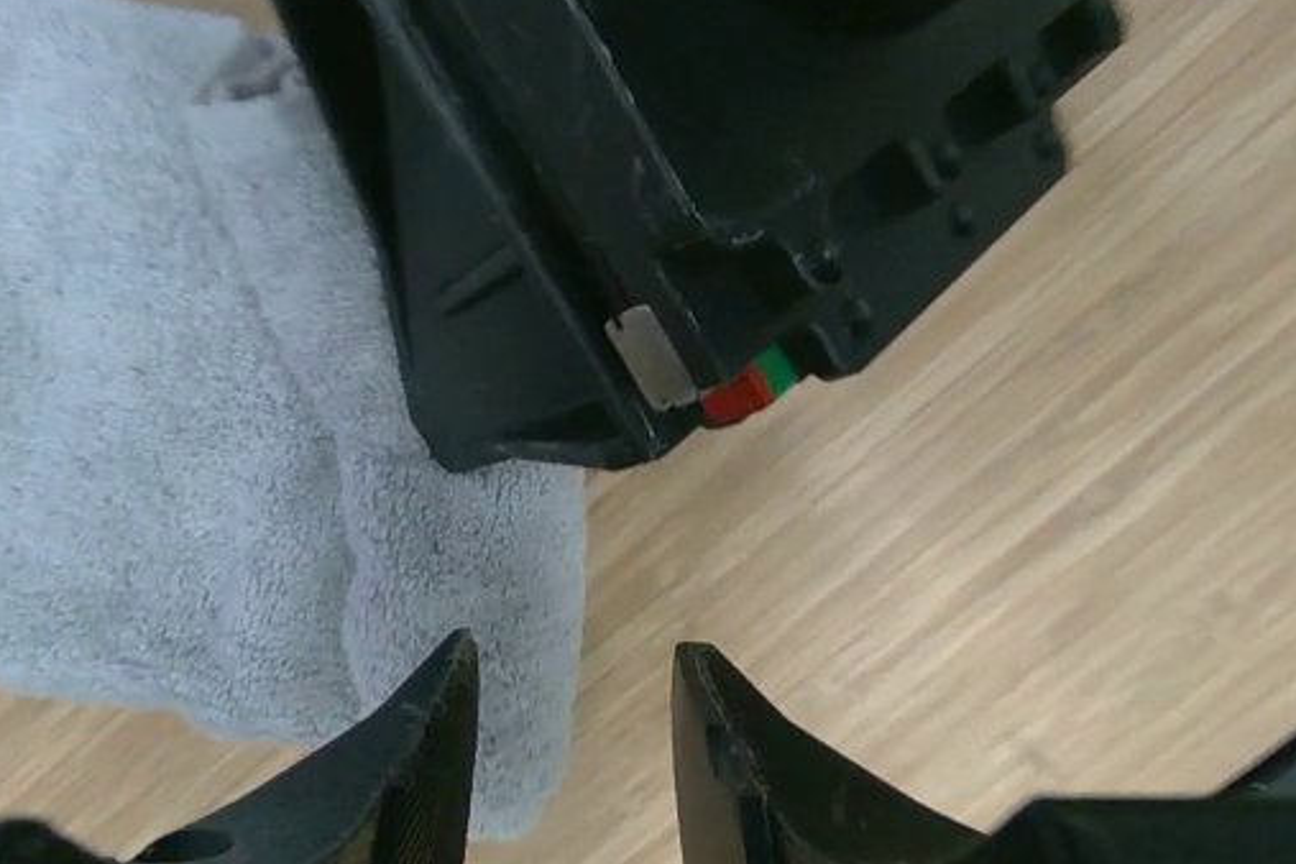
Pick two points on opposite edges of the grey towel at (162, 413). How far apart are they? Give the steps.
Actual size ~ 13.6 cm
Edge pixels: (105, 702), (240, 25)
Size in the image = sqrt((240 - 105)**2 + (702 - 25)**2) = 690 px
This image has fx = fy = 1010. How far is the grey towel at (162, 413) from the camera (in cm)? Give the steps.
Depth = focal length * actual size / size in the image = 1010 * 13.6 / 690 = 19.9 cm
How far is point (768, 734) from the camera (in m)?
0.10
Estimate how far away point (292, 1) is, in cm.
10.5
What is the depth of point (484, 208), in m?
0.11
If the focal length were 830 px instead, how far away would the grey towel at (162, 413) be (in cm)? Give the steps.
Depth = focal length * actual size / size in the image = 830 * 13.6 / 690 = 16.4 cm
